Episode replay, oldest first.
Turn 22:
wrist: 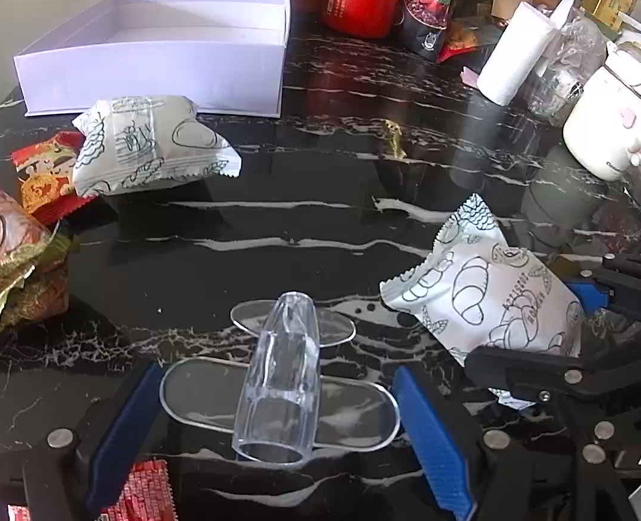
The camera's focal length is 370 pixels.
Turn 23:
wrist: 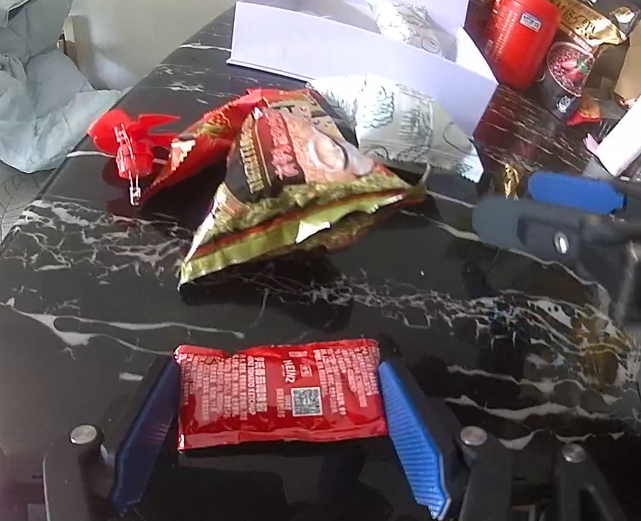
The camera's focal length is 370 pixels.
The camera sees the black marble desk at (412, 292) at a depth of 17.5cm.
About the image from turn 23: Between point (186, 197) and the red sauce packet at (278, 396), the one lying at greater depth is point (186, 197).
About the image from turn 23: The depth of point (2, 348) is 10.7cm.
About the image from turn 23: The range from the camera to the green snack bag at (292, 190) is 13.4cm.
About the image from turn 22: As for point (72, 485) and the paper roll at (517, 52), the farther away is the paper roll at (517, 52).
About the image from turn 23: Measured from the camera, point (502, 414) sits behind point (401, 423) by 4.9cm.
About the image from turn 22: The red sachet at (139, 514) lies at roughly 9.5cm from the camera.
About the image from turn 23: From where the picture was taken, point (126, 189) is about 17.2cm away.
